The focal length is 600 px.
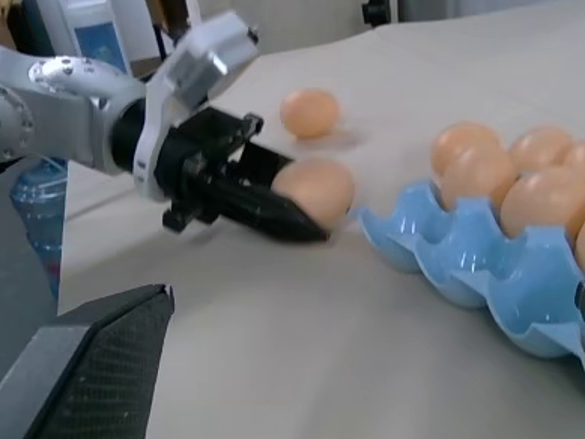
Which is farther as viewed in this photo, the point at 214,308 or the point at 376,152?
the point at 376,152

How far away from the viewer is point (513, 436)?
0.212 meters

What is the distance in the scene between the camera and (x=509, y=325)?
23.1 centimetres

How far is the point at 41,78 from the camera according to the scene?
1.189 ft

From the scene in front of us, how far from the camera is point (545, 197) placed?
0.899 ft

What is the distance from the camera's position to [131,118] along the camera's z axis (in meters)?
0.364

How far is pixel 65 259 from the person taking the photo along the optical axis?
1.256 feet

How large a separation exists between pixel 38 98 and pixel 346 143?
23.3 centimetres

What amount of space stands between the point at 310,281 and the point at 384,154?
0.175m

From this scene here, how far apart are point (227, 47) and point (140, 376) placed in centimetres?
25.6

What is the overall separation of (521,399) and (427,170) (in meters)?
0.225

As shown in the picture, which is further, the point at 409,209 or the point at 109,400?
the point at 409,209

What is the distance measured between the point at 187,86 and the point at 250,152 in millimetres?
73

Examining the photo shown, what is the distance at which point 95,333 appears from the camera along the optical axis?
0.249 feet

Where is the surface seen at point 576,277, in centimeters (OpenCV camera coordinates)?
(12.1, 2.5, 24.2)

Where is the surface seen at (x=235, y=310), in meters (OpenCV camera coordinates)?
(-0.029, 0.047, 0.309)

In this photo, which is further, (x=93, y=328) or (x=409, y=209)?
(x=409, y=209)

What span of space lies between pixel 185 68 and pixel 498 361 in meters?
0.217

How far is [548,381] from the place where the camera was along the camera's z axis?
0.234m

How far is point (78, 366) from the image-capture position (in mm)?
70

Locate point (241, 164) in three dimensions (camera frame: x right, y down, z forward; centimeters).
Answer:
(-3.2, -3.5, 38.5)

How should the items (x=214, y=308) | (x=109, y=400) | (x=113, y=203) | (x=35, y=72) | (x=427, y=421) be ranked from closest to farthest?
(x=109, y=400) < (x=427, y=421) < (x=214, y=308) < (x=35, y=72) < (x=113, y=203)

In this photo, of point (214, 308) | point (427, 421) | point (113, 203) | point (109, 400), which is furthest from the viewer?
point (113, 203)
